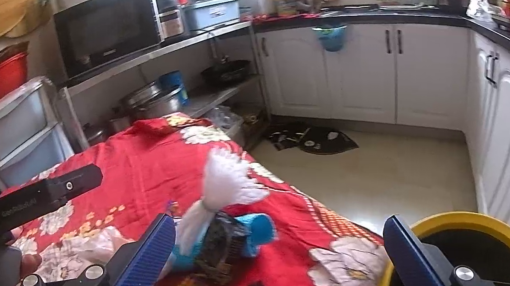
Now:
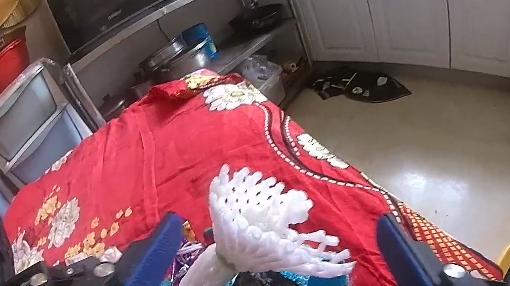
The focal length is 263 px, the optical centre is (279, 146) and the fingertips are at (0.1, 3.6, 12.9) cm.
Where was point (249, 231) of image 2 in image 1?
[224, 168]
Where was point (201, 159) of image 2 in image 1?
[180, 174]
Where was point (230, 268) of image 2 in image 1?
[208, 211]
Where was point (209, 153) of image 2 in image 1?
[187, 170]
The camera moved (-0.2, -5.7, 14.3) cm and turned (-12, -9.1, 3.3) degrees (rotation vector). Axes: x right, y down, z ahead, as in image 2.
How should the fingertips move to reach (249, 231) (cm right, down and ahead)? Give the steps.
Match in image 1: (224, 168)
Lens distortion: small
With the camera's turn undone = (224, 168) rotated by (12, 9.1, -3.3) degrees = (266, 115)
Disparity in y = 115 - 231 = -116 px
Pixels from centre = 115 - 146 = -31 px
Depth = (focal length * move down - pixels from centre * move ahead) / disparity = (263 * (-5.7) - (-31) * 14.3) / (-116) = (-1499.1 - (-443.3)) / (-116) = -1055.8 / (-116) = 9.1 cm
Right of the camera ≈ -1.1 cm
Down from the camera ≈ 3.1 cm
From the fingertips = (right, down, depth) - fingertips = (-1.1, 3.1, 9.1) - (0.1, 3.6, 12.9) = (-1.2, -0.5, -3.8) cm
Between the fingers? maybe
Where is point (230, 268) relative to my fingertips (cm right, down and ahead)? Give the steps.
Match in image 1: (208, 211)
Lens distortion: large, but it has little effect on this depth
With the camera's turn undone = (208, 211) rotated by (12, 9.1, -3.3) degrees = (255, 156)
Disparity in y = 156 - 268 = -112 px
Pixels from centre = 156 - 146 = 10 px
Depth = (focal length * move down - pixels from centre * move ahead) / disparity = (263 * (-5.7) - 10 * 14.3) / (-112) = (-1499.1 - 143) / (-112) = -1642.1 / (-112) = 14.7 cm
Right of the camera ≈ -3.0 cm
Down from the camera ≈ 7.6 cm
From the fingertips = (right, down, depth) - fingertips = (-3.0, 7.6, 14.7) - (0.1, 3.6, 12.9) = (-3.1, 4.0, 1.8) cm
Between the fingers? no
